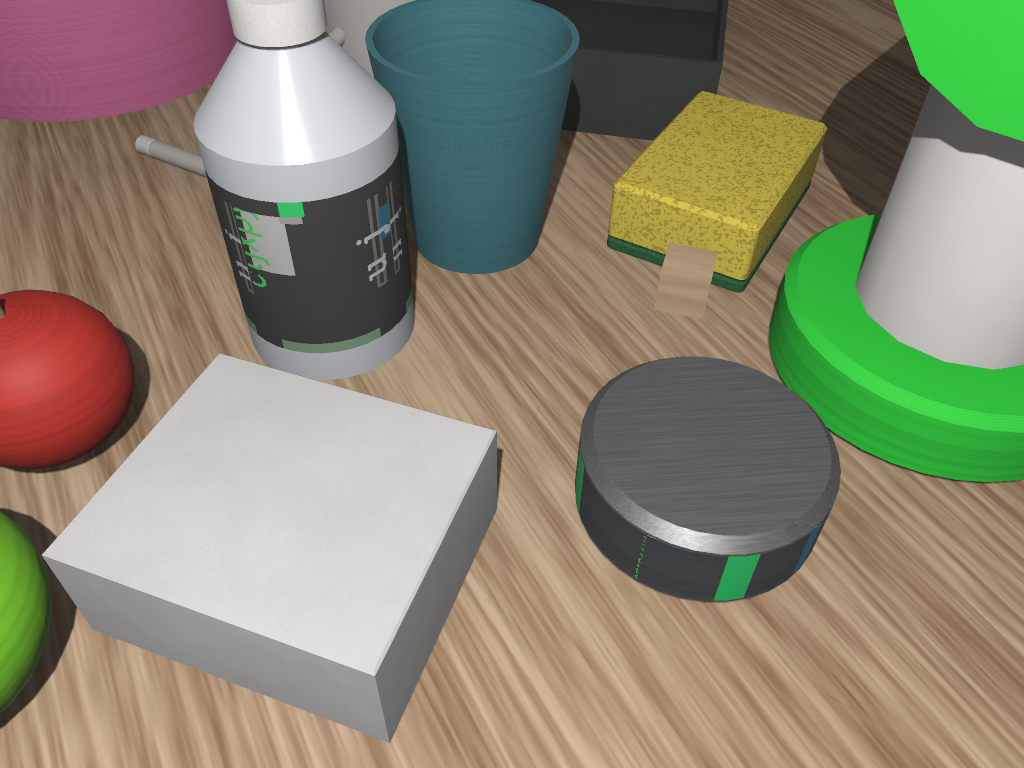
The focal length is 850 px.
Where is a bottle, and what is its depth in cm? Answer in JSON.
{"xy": [308, 193], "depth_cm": 28.3}
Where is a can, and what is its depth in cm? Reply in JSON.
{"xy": [704, 477], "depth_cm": 26.7}
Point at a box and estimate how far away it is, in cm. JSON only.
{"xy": [287, 539], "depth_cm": 23.9}
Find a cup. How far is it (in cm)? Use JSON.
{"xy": [475, 128], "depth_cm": 33.0}
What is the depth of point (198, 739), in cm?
24.3
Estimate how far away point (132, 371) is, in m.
0.309
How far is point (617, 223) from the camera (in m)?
0.396
